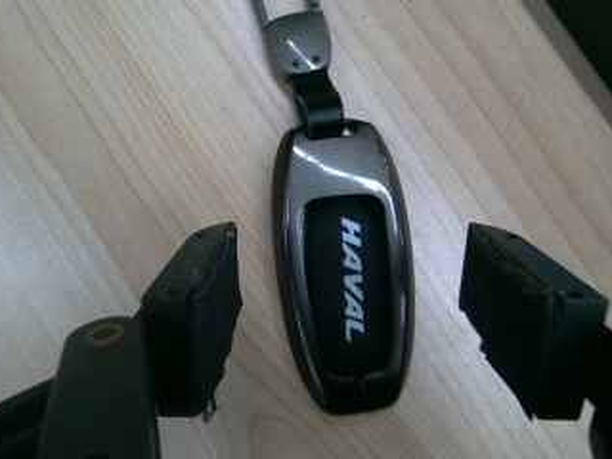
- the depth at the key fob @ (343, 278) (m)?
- Estimated at 0.122 m.
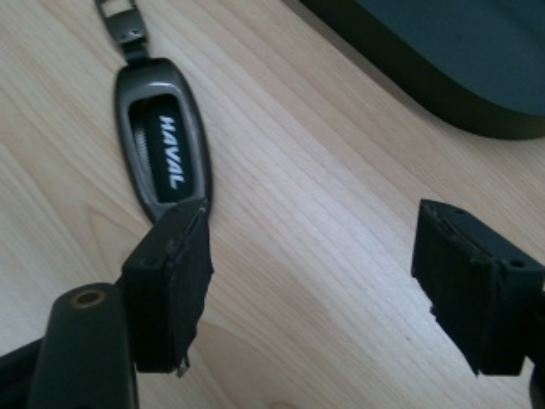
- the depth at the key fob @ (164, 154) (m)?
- Estimated at 0.177 m.
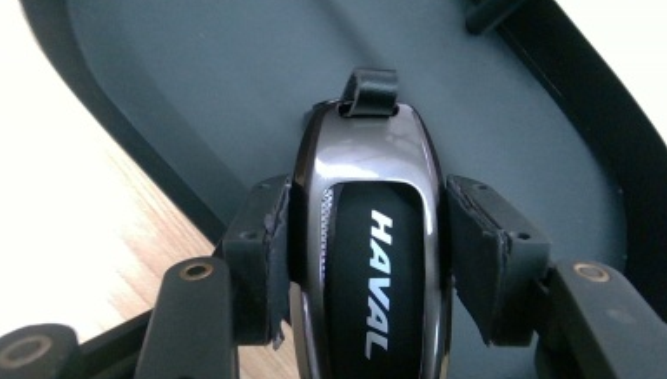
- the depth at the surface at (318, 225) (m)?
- Estimated at 0.082 m.
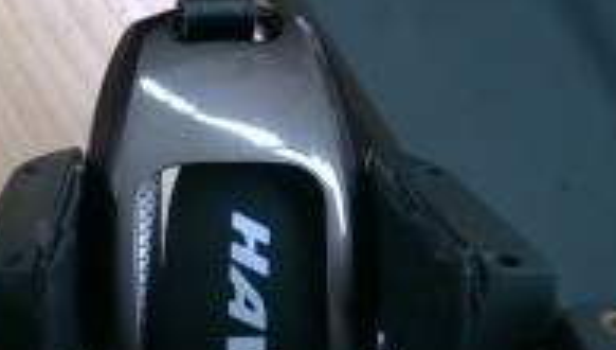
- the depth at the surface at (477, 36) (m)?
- Estimated at 0.243 m.
